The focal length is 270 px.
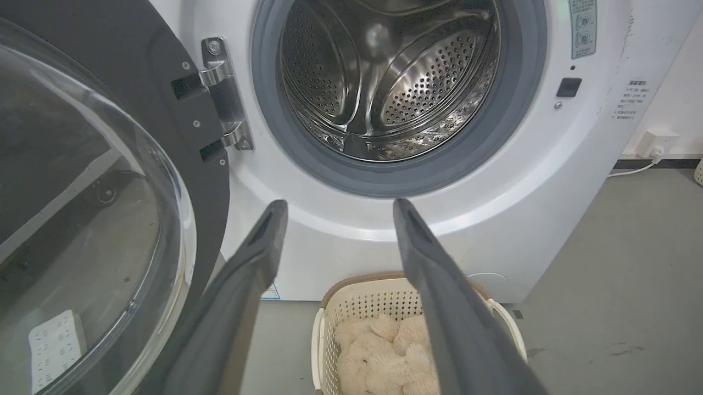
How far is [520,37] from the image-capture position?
0.922ft

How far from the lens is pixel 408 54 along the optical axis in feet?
2.118

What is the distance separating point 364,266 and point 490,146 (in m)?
0.300

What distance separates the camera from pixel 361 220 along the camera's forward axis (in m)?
0.457

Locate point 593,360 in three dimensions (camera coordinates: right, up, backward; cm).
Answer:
(48.1, -33.5, -49.4)

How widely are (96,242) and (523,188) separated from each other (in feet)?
1.705

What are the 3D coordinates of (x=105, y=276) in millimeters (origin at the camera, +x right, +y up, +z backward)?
(-246, -88, -261)

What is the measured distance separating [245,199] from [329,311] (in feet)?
0.805

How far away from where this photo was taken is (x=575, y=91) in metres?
0.309

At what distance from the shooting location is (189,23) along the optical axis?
28.3 centimetres

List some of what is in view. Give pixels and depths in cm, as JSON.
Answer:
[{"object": "plush", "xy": [379, 351], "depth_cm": 43.1}]

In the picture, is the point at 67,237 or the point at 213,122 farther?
the point at 213,122

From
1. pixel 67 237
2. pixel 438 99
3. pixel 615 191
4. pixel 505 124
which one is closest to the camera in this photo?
pixel 67 237

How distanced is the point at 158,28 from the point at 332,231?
343 millimetres

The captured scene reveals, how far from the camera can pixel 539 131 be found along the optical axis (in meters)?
0.345

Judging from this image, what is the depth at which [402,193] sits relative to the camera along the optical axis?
41.7cm

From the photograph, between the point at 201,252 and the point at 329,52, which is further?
the point at 329,52

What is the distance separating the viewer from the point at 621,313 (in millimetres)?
561
